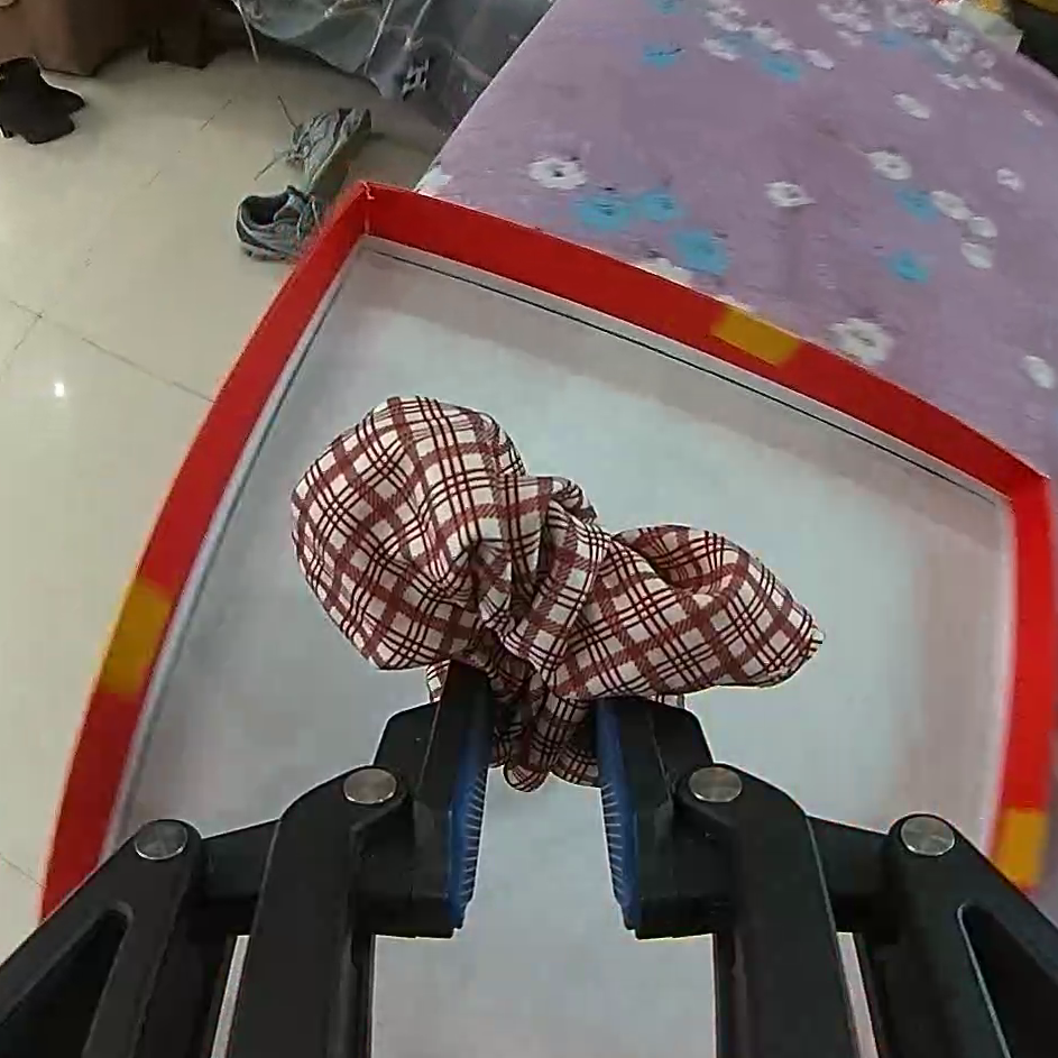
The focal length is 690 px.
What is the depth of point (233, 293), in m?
1.066
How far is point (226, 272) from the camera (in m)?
1.077
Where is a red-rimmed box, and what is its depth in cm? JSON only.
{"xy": [885, 387], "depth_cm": 20.5}
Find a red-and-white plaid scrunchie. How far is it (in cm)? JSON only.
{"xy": [536, 554], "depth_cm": 9.7}
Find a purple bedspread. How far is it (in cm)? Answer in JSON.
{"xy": [830, 95], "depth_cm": 31.9}
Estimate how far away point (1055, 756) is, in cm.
20.1
